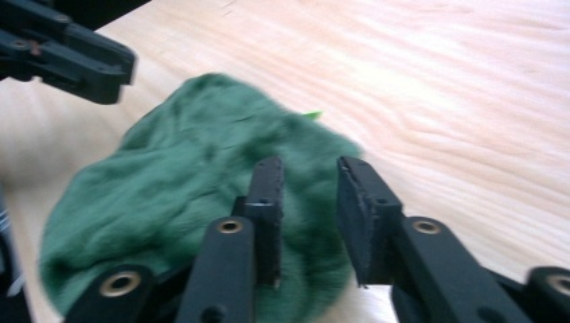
(1) What distance separates the spot at pixel 311,189 from the camera, in centimeters?
Solution: I'd estimate 11.2 centimetres.
(2) Can you tell me which is farther away, the spot at pixel 211,178 or the spot at pixel 475,51?
Solution: The more distant is the spot at pixel 475,51.
(3) Are the camera and the spot at pixel 51,147 separated by more than 70 centimetres?
Solution: Nope.
(4) depth of the spot at pixel 16,195
(Unit: centimeters)
Solution: Looks like 24.1 centimetres.
(5) So how far away from us is the spot at pixel 88,133 in this picture, in centimeters?
Solution: Roughly 27.4 centimetres from the viewpoint.
